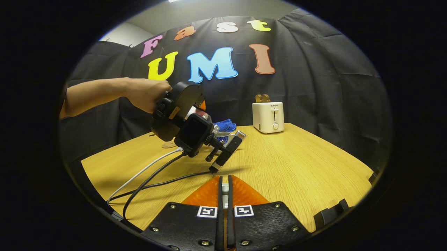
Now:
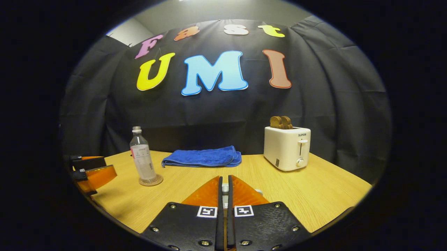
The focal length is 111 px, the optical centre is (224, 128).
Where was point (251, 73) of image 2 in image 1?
[240, 64]
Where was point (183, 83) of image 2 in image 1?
[188, 75]
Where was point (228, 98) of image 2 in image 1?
[224, 84]
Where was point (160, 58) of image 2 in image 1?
[166, 56]
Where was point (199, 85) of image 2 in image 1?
[201, 76]
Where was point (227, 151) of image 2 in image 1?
[225, 122]
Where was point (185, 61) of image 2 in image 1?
[187, 58]
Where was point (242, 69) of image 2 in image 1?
[233, 62]
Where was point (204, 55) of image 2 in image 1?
[202, 52]
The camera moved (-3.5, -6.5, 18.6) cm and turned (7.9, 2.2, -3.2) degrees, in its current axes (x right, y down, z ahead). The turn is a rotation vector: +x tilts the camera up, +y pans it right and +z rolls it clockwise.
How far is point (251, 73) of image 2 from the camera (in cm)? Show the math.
Match in image 1: (240, 64)
Lens distortion: too large to triangulate
Estimated depth: about 51.1 cm
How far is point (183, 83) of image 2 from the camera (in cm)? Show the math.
Match in image 1: (188, 75)
Lens distortion: too large to triangulate
Estimated depth: about 53.1 cm
